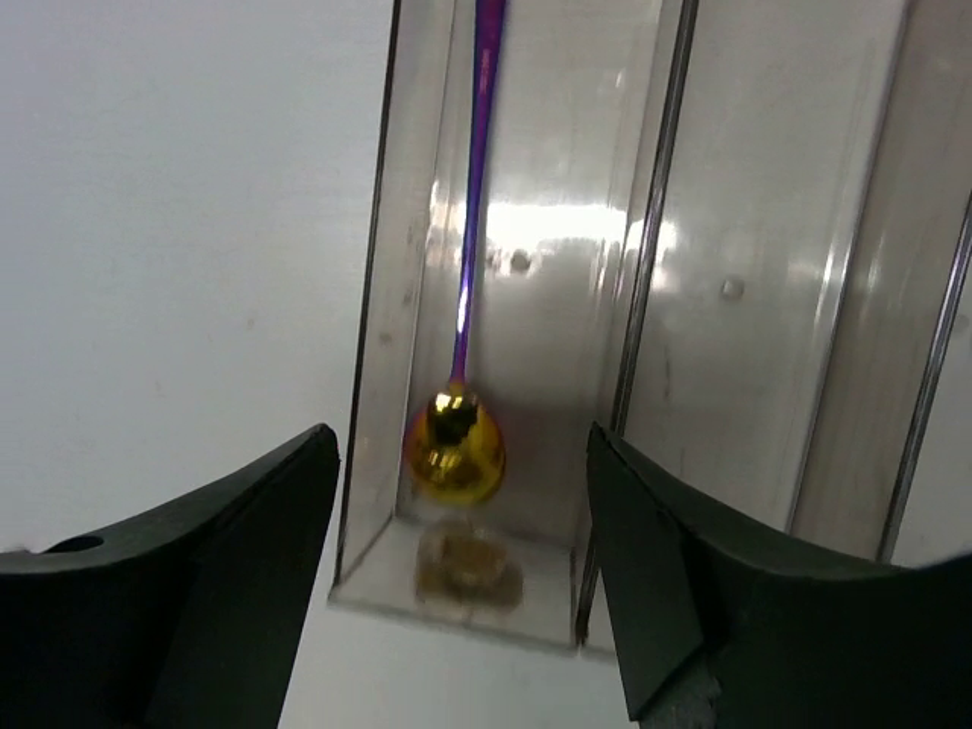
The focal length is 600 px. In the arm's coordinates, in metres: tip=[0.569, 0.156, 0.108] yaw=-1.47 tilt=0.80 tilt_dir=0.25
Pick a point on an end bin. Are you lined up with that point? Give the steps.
End bin: pixel (524, 228)
Going straight down, the gripper lands at: (504, 393)
Offset right in the picture ≈ 0.007 m
Offset up in the picture ≈ 0.064 m
Picture right, in the arm's axes = (cos(yaw), sin(yaw)) = (cos(-1.47), sin(-1.47)) = (0.101, -0.995)
Picture up, in the arm's axes = (-sin(yaw), cos(yaw)) = (0.995, 0.101)
Move = offset right × picture right + offset up × picture up = 0.007 × (0.101, -0.995) + 0.064 × (0.995, 0.101) = (0.064, -0.001) m
New position = tip + move = (0.569, 0.156) + (0.064, -0.001) = (0.633, 0.155) m
Distance to move = √(0.064² + (-0.001)²) = 0.064 m
Lined up (within 0.02 m)? 0.064 ≥ 0.02, so no
